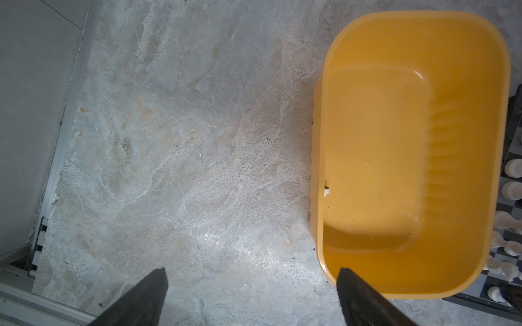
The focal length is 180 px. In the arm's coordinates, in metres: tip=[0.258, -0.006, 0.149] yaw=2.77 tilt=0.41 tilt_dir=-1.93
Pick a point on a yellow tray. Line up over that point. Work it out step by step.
Yellow tray: at (412, 87)
Spot straight below the gripper: (250, 208)
Error right in the image ≈ 0.196 m
Error up in the image ≈ 0.141 m
Image right, in the arm's axes = (cos(yaw), sin(yaw)) = (cos(2.77), sin(2.77)) = (-0.932, 0.363)
Image up, in the arm's axes = (-sin(yaw), cos(yaw)) = (-0.363, -0.932)
Move = error right * image right + error up * image up = 0.196 * (-0.932, 0.363) + 0.141 * (-0.363, -0.932) = (-0.234, -0.060) m
New position = tip + move = (0.258, -0.006) + (-0.234, -0.060) = (0.024, -0.066) m
Distance to move = sqrt((-0.234)^2 + (-0.060)^2) = 0.242 m
Lined up before the move (within 0.02 m)? 0.242 >= 0.02, so no
